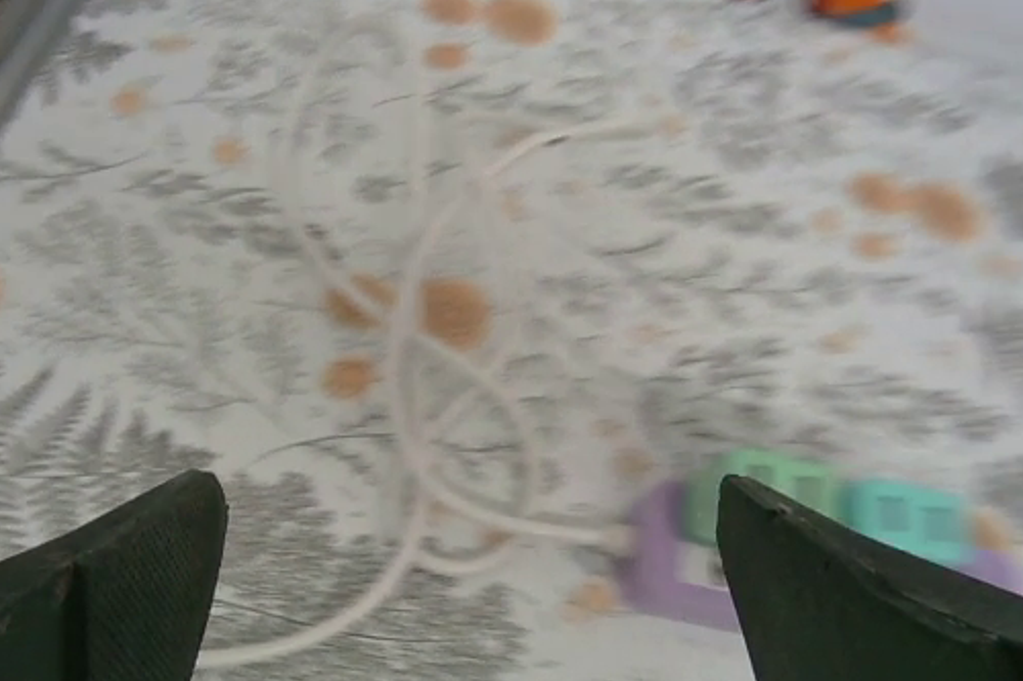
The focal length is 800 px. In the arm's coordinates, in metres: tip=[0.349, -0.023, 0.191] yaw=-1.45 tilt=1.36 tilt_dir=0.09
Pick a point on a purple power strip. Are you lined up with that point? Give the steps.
Purple power strip: at (657, 589)
Spot straight below the gripper: (401, 655)
Error right in the picture: about 0.095 m
Error up in the picture: about 0.022 m
Picture right, in the arm's axes = (cos(yaw), sin(yaw)) = (cos(-1.45), sin(-1.45)) = (0.121, -0.993)
Picture up, in the arm's axes = (-sin(yaw), cos(yaw)) = (0.993, 0.121)
Move = error right * picture right + error up * picture up = 0.095 * (0.121, -0.993) + 0.022 * (0.993, 0.121) = (0.033, -0.092) m
New position = tip + move = (0.349, -0.023) + (0.033, -0.092) = (0.382, -0.115) m
Length of the move = sqrt(0.033^2 + (-0.092)^2) = 0.098 m
Lined up (within 0.02 m)? 0.098 >= 0.02, so no
